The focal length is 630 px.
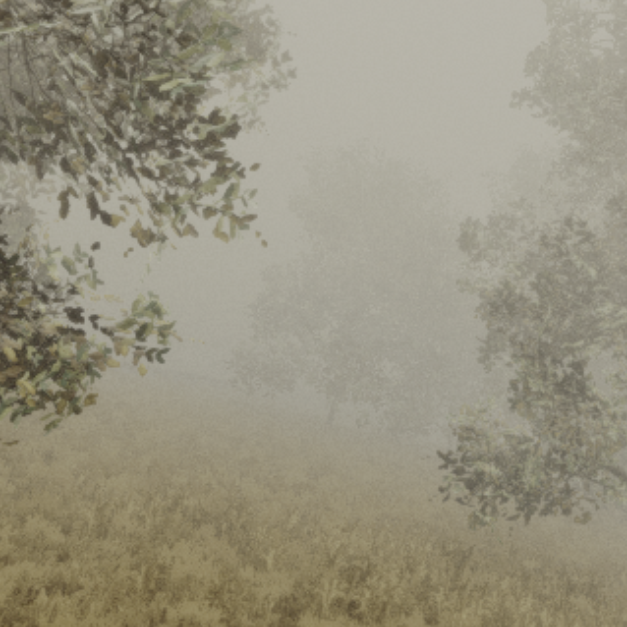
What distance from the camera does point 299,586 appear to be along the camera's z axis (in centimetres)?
928

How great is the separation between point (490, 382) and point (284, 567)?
24.1m

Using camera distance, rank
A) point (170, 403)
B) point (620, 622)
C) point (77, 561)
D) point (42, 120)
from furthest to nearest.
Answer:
point (170, 403) → point (620, 622) → point (77, 561) → point (42, 120)

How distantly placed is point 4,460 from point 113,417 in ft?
28.6

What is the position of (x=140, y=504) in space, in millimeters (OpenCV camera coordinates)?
(-2659, 2913, 10811)

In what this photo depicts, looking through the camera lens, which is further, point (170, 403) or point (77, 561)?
point (170, 403)

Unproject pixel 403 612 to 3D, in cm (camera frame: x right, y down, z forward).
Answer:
(127, 390, 894)

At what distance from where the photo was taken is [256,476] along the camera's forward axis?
54.8ft

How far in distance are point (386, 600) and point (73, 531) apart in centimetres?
440

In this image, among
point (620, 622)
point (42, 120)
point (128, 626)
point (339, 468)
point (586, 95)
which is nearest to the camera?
point (42, 120)

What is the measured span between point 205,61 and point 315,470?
16987 mm

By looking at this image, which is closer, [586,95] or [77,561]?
[77,561]

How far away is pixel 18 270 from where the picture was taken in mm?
5975

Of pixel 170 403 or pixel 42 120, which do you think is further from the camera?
pixel 170 403

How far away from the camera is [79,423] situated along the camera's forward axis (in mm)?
18523

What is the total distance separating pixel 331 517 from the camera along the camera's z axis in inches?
493

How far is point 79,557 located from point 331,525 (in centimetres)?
480

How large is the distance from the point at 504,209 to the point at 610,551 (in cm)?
2134

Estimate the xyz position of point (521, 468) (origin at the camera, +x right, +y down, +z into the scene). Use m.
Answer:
(4.28, 3.07, 12.95)

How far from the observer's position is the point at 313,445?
2576 cm

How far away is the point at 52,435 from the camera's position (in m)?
14.2
